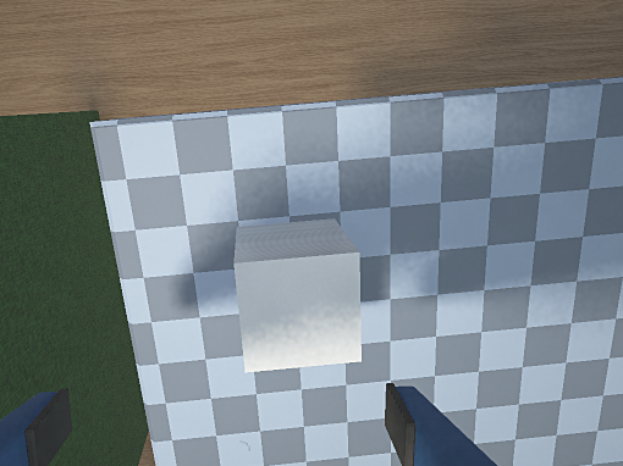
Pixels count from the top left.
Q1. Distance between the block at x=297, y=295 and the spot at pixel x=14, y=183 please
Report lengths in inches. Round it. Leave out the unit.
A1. 23

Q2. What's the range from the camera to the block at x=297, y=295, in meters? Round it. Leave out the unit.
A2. 0.12

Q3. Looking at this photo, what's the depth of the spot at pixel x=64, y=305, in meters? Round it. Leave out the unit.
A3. 0.66

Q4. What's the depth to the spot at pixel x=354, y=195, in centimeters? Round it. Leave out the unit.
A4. 15

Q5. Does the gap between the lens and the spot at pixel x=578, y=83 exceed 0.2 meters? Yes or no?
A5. no

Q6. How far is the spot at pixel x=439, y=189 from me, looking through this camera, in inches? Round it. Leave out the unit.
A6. 6

